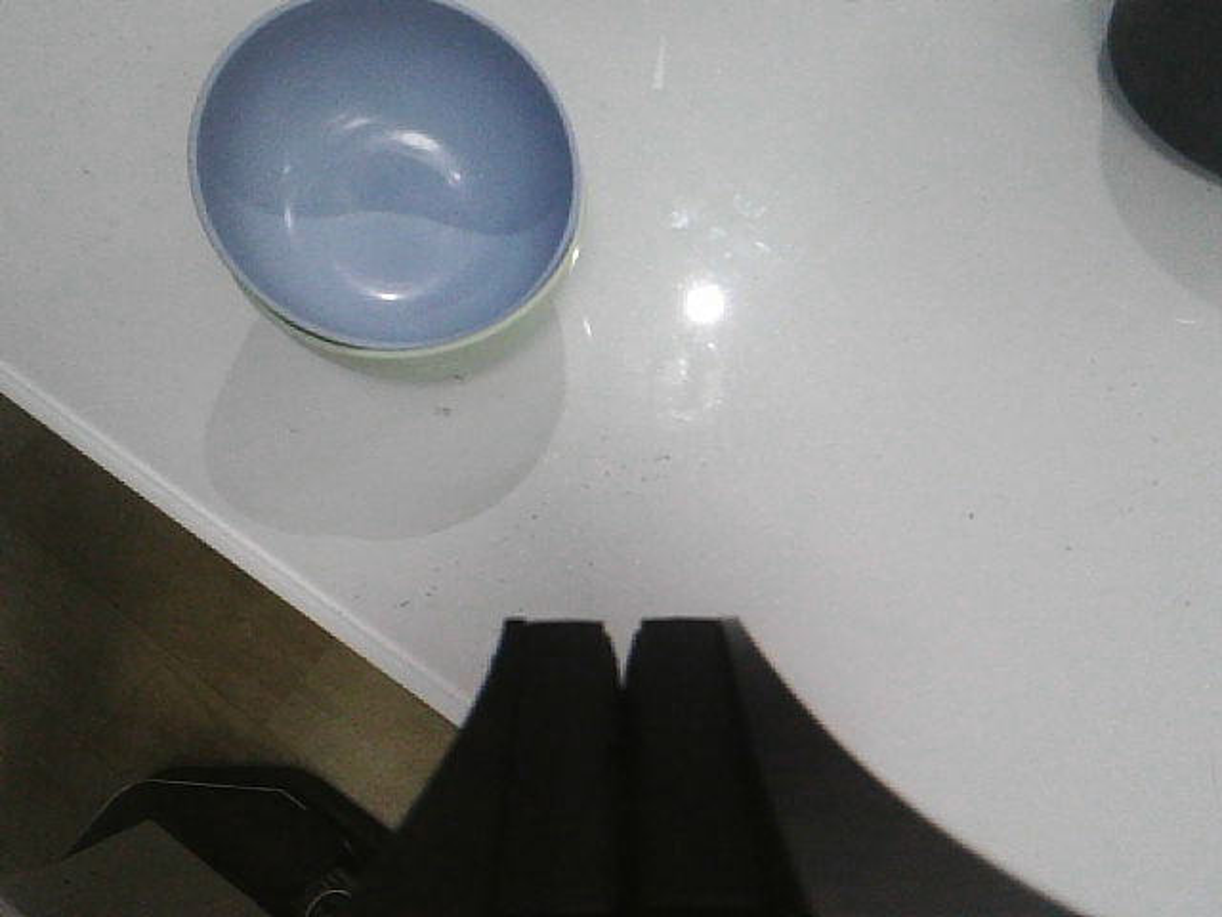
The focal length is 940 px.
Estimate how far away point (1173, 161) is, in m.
0.437
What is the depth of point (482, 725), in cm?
9.2
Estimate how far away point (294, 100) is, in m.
0.361
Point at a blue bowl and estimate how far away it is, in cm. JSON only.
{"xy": [384, 153], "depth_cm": 38.8}
